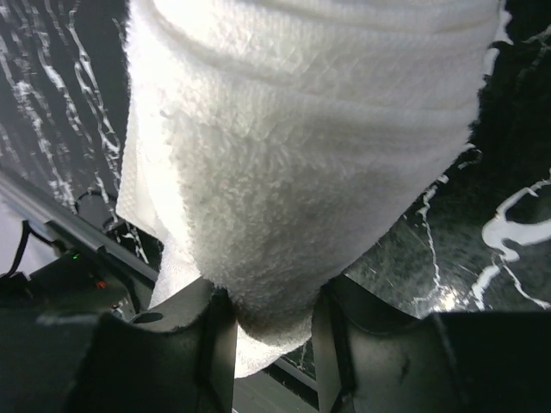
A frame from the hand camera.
**Question:** What's farther from the viewpoint: the surface at (203, 389) or the surface at (69, 99)? Use a full sentence.
**Answer:** Of the two, the surface at (203, 389) and the surface at (69, 99), the farther is the surface at (69, 99).

**Question:** Which is the far one, the surface at (58, 181) or the surface at (315, 46)? Use a full sentence.
**Answer:** Of the surface at (58, 181) and the surface at (315, 46), the more distant from the viewpoint is the surface at (58, 181).

**Question:** Distance from camera to the surface at (527, 74) minus distance to the surface at (85, 384): what is it? In centimetres, please. No need to be exact. Use a full sentence.
**Answer:** Along the optical axis, the surface at (527, 74) is offset behind the surface at (85, 384) by 7 centimeters.

**Question:** How far does the surface at (156, 136) lie from the point of view of this shot? In centimetres, please. No need to be exact. Use a full sentence.
**Answer:** The surface at (156, 136) lies at roughly 8 centimeters from the camera.

**Question:** What is the true 3D distance from the surface at (85, 384) to the surface at (69, 99)? In centimetres, please. No need to be exact. Use a full sentence.
**Answer:** Going straight from the surface at (85, 384) to the surface at (69, 99) covers 32 centimeters.

